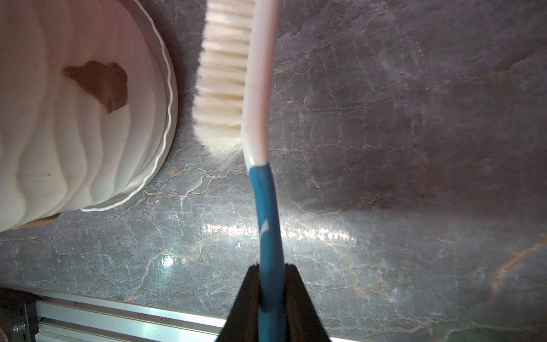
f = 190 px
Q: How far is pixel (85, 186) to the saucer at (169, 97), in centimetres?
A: Somewhere around 9.6 cm.
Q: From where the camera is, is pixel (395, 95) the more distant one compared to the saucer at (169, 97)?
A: nope
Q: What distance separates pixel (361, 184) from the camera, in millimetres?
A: It's about 165 mm away.
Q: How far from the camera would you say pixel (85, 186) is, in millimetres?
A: Its depth is about 142 mm.
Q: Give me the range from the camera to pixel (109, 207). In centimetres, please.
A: It's about 21.3 cm away.
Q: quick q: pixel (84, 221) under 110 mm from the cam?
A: nope
